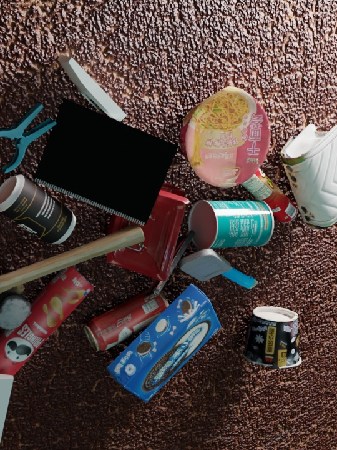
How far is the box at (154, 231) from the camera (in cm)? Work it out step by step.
Edge pixels: (165, 182), (140, 273)
Actual span ≈ 17.7 cm
Apparent span = sqrt((165 - 140)^2 + (273 - 182)^2) = 94 px
Focal length ≈ 570 px
Depth = focal length * actual span / apparent span = 570 * 17.7 / 94 = 107.3 cm
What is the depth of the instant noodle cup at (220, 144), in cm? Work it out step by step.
Edge pixels: (225, 88), (225, 188)
Actual span ≈ 19.1 cm
Apparent span = 188 - 88 = 100 px
Depth = focal length * actual span / apparent span = 570 * 19.1 / 100 = 108.9 cm
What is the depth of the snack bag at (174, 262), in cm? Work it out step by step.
Edge pixels: (194, 232), (147, 301)
Actual span ≈ 16.3 cm
Apparent span = sqrt((194 - 147)^2 + (301 - 232)^2) = 83 px
Depth = focal length * actual span / apparent span = 570 * 16.3 / 83 = 111.9 cm
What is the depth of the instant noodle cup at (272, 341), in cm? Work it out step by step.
Edge pixels: (274, 306), (274, 367)
Actual span ≈ 14.3 cm
Apparent span = 367 - 306 = 61 px
Depth = focal length * actual span / apparent span = 570 * 14.3 / 61 = 133.6 cm
